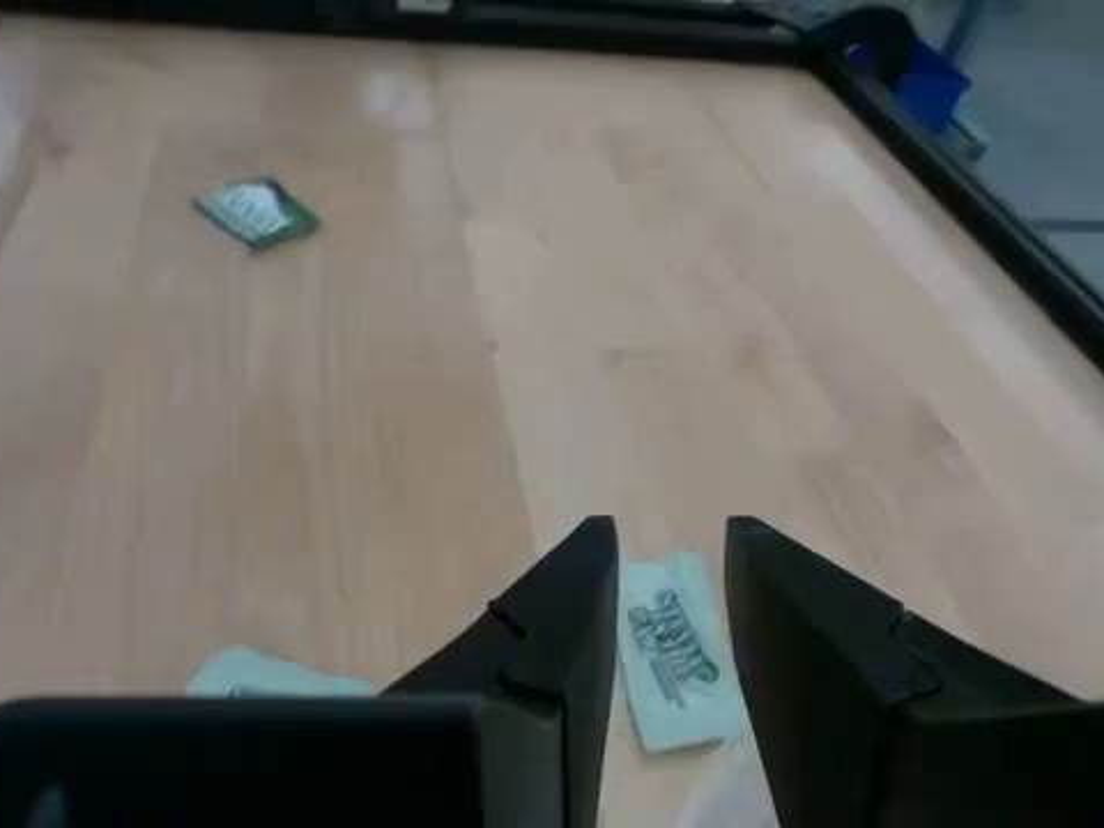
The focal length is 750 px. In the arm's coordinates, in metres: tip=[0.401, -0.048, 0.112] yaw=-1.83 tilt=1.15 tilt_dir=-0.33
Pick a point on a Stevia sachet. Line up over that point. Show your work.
Stevia sachet: at (677, 656)
Where the gripper would land: (568, 815)
Error right in the picture ≈ 0.031 m
Error up in the picture ≈ 0.046 m
Picture right, in the arm's axes = (cos(yaw), sin(yaw)) = (cos(-1.83), sin(-1.83)) = (-0.256, -0.967)
Picture up, in the arm's axes = (-sin(yaw), cos(yaw)) = (0.967, -0.256)
Move = error right × picture right + error up × picture up = 0.031 × (-0.256, -0.967) + 0.046 × (0.967, -0.256) = (0.037, -0.042) m
Goal = tip + move = (0.401, -0.048) + (0.037, -0.042) = (0.438, -0.090) m
Distance to move = √(0.037² + (-0.042)²) = 0.056 m
Lined up before the move (within 0.02 m)? 0.056 ≥ 0.02, so no
